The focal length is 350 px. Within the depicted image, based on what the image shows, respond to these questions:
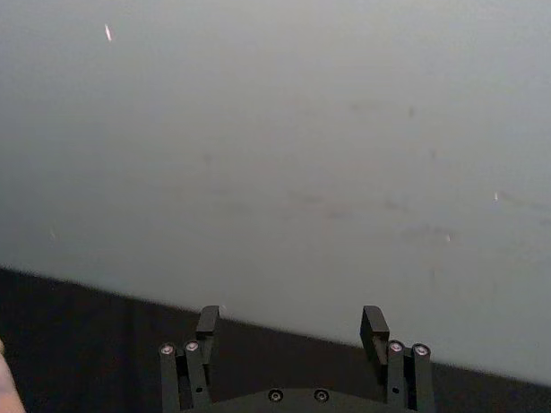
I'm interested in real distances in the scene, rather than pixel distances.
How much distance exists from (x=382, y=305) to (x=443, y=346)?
0.084 m

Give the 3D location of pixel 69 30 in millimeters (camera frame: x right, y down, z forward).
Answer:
(-257, -219, 434)

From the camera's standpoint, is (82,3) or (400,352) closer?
(400,352)

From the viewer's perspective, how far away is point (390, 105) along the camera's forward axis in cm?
35.5

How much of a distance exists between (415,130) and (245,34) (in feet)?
0.670

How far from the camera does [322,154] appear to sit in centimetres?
38.9

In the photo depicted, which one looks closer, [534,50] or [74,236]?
[534,50]

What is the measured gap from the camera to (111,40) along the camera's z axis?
42.1 centimetres

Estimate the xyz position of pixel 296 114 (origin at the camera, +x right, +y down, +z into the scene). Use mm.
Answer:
(22, -101, 385)

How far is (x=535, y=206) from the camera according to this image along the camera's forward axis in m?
0.344

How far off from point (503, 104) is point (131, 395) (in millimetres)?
459

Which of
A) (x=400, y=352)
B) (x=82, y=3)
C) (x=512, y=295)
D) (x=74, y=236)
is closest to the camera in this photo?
(x=400, y=352)

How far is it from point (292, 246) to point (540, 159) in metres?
0.268

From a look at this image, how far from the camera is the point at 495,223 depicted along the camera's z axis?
14.13 inches

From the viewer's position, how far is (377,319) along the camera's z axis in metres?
0.154

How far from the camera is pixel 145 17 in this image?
0.401m

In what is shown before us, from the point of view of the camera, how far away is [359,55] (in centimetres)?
34.9

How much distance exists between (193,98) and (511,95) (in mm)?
328

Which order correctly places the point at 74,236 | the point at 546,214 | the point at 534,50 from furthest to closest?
the point at 74,236 > the point at 546,214 > the point at 534,50

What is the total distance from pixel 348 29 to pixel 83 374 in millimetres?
453

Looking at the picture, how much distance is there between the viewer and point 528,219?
349 mm

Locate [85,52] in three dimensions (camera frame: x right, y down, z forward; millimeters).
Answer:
(-237, -193, 436)

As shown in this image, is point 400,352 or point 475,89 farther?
point 475,89
